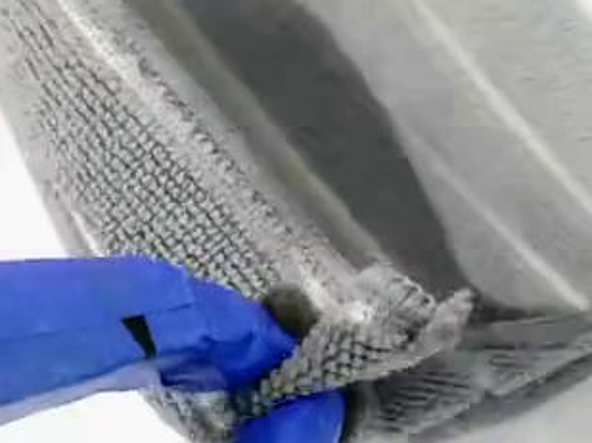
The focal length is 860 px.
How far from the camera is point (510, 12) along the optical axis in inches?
6.68

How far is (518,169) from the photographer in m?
0.168

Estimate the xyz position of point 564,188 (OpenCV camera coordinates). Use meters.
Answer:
(0.051, -0.006, 0.163)

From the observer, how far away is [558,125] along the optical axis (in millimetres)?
164

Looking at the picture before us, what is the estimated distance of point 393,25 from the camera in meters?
0.181

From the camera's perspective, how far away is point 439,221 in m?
0.175

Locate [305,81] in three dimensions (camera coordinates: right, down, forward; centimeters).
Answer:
(0.2, -3.0, 19.0)

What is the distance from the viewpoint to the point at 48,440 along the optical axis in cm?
31.8

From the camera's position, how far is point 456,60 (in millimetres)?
175

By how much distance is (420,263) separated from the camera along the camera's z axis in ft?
0.578

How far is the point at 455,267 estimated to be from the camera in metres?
0.173
